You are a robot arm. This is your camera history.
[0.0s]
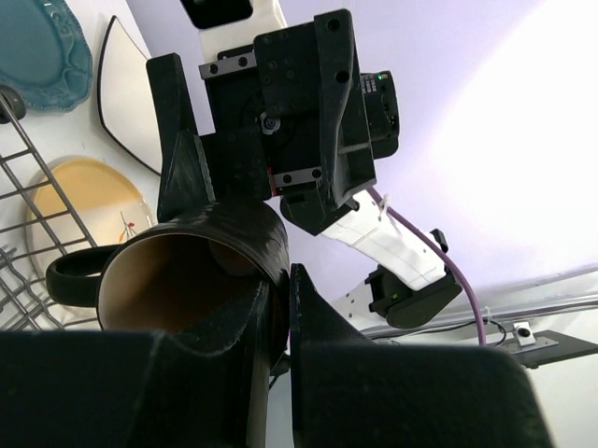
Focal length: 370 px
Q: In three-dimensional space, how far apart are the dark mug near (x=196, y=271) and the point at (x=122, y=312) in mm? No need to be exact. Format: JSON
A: {"estimate_mm": 46}
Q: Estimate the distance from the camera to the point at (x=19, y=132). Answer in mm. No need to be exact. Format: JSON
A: {"estimate_mm": 294}
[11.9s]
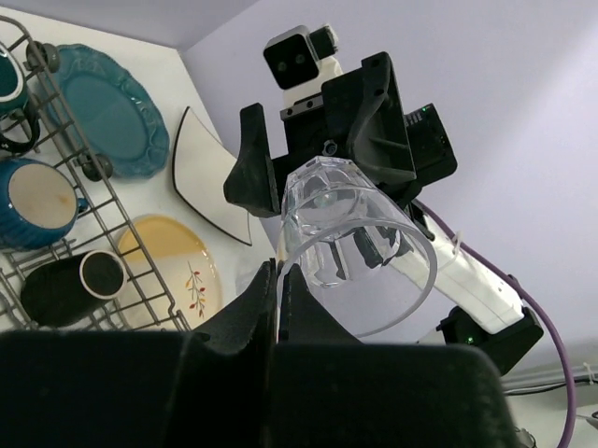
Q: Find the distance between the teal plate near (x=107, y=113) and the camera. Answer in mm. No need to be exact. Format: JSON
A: {"estimate_mm": 533}
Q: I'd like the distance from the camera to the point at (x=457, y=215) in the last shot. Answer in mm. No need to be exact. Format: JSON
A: {"estimate_mm": 797}
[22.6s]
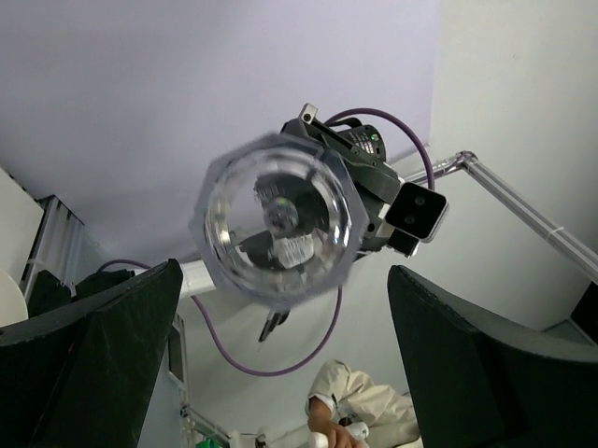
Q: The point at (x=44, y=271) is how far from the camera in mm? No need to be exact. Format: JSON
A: {"estimate_mm": 595}
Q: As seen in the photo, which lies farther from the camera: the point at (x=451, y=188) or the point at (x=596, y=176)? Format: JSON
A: {"estimate": "point at (x=596, y=176)"}
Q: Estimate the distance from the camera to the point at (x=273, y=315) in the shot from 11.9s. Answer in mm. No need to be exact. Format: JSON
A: {"estimate_mm": 92}
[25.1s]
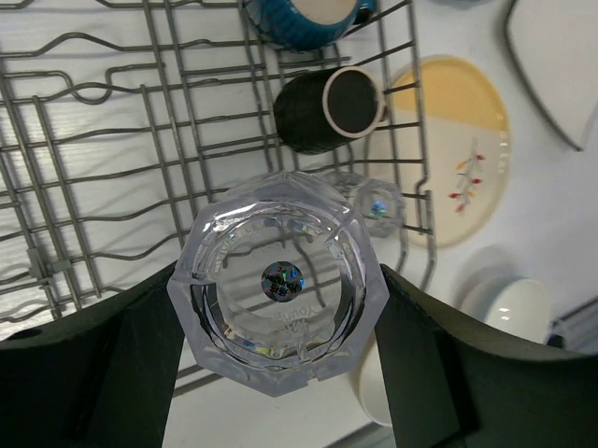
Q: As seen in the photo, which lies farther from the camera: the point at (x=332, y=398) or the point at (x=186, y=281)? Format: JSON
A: {"estimate": "point at (x=332, y=398)"}
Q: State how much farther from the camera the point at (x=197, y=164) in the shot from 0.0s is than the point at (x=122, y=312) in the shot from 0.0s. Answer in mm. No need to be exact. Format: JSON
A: {"estimate_mm": 77}
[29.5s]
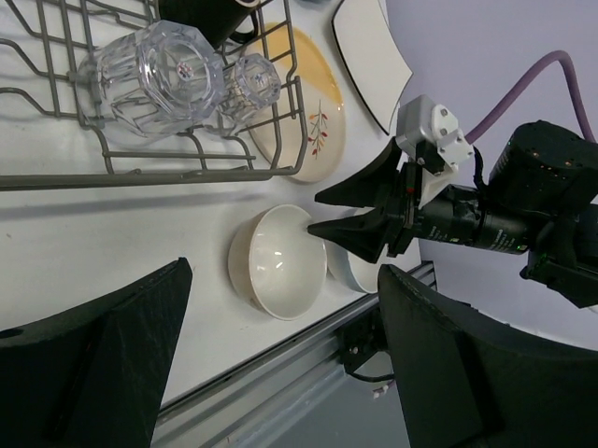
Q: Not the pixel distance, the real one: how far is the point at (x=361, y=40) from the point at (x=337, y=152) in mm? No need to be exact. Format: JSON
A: {"estimate_mm": 227}
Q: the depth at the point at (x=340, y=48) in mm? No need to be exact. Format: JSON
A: {"estimate_mm": 556}
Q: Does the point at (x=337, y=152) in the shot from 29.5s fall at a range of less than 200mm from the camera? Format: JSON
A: {"estimate": false}
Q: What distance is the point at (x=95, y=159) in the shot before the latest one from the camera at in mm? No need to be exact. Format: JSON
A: {"estimate_mm": 272}
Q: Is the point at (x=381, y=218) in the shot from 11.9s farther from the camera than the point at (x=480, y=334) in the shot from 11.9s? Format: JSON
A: {"estimate": false}
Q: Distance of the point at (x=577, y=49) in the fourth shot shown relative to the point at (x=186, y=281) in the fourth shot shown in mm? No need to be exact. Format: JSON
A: {"estimate_mm": 580}
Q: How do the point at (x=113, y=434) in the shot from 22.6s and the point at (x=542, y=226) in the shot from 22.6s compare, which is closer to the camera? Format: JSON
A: {"estimate": "point at (x=113, y=434) in the shot from 22.6s"}
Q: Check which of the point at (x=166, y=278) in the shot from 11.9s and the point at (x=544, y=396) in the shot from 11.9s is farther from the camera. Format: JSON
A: {"estimate": "point at (x=544, y=396) in the shot from 11.9s"}
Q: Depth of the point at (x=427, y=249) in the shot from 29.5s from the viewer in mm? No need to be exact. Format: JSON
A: {"estimate_mm": 824}
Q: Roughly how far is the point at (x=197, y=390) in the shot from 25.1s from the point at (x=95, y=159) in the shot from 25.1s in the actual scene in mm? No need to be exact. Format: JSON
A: {"estimate_mm": 220}
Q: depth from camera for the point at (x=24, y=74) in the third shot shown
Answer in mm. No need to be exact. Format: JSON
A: {"estimate_mm": 573}
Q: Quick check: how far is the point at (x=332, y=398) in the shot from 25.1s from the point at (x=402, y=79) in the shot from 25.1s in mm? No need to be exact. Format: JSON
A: {"estimate_mm": 347}
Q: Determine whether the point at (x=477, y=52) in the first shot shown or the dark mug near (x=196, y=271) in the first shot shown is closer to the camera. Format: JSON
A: {"estimate": "dark mug near (x=196, y=271) in the first shot shown"}
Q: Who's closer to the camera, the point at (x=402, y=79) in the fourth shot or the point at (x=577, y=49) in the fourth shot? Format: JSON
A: {"estimate": "point at (x=402, y=79) in the fourth shot"}
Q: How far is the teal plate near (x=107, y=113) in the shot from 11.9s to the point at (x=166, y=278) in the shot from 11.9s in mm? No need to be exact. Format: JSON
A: {"estimate_mm": 258}
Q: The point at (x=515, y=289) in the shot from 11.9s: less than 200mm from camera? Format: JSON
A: {"estimate": false}
